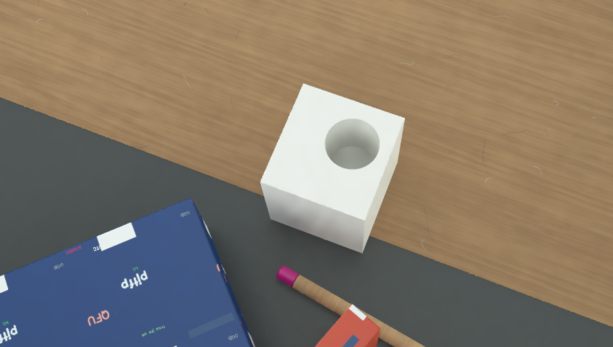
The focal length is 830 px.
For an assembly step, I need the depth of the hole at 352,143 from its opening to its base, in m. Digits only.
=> 0.048
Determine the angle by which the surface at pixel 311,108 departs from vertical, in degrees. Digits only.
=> 90
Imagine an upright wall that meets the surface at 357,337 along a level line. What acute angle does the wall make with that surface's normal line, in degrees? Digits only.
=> 0
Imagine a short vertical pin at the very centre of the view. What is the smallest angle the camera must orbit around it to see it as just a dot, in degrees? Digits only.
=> 20
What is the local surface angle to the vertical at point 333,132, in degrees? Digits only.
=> 0
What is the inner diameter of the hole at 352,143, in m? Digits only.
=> 0.035
